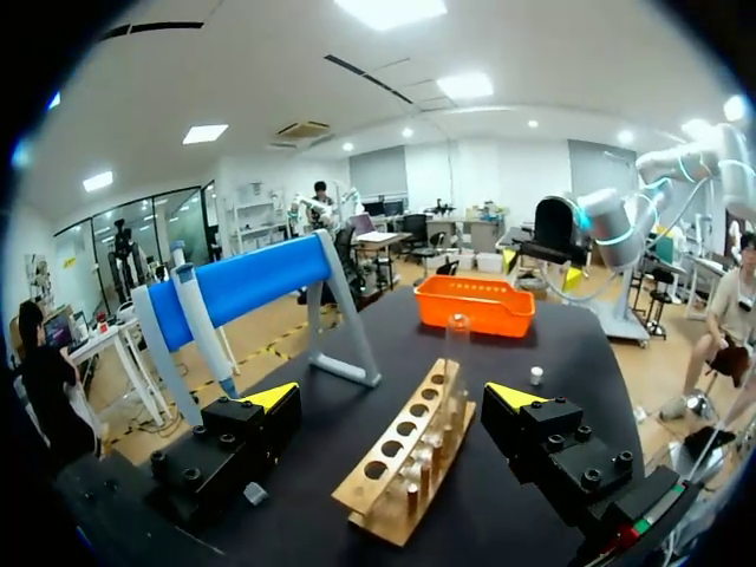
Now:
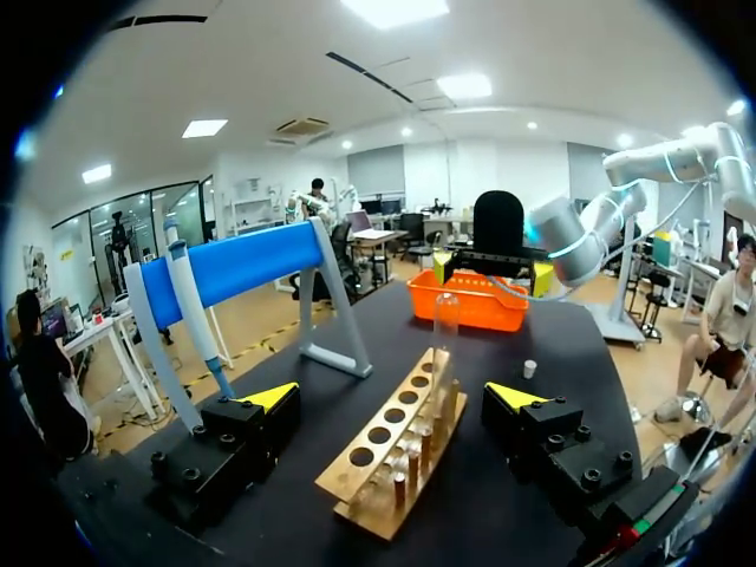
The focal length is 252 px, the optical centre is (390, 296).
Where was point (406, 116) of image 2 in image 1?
[407, 117]
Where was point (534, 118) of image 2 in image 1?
[535, 117]
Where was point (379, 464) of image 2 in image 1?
[393, 477]
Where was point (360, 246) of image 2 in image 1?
[364, 249]
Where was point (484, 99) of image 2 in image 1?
[485, 99]
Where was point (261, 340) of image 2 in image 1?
[267, 345]
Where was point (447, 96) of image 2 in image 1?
[447, 96]
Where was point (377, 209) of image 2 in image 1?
[380, 211]
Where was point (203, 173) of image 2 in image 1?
[205, 178]
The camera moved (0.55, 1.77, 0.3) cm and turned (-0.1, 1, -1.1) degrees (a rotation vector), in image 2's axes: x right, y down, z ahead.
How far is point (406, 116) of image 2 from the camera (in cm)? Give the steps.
In image 1: (407, 117)
Lens distortion: too large to triangulate
Depth by eye ≈ 329.8 cm
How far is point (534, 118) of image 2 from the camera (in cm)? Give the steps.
In image 1: (535, 117)
Lens distortion: too large to triangulate
Depth by eye ≈ 272.4 cm
